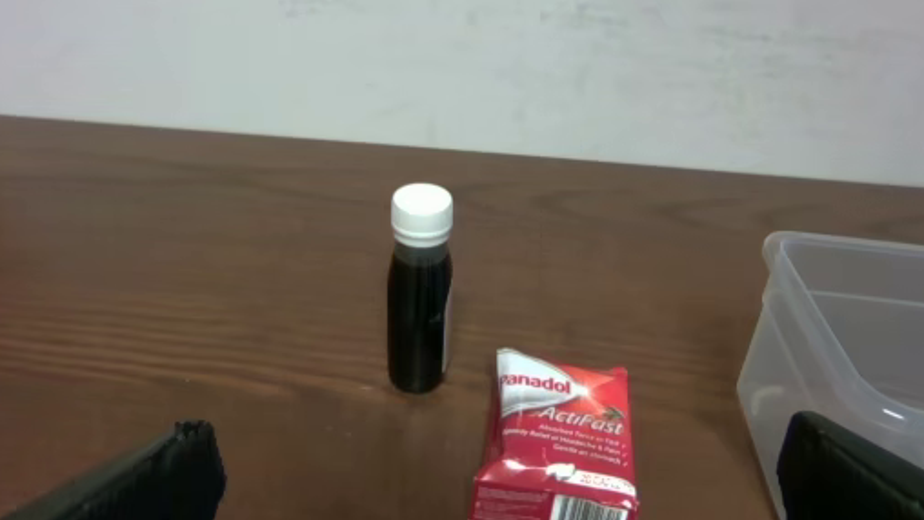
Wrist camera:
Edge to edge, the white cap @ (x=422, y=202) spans 2.8cm.
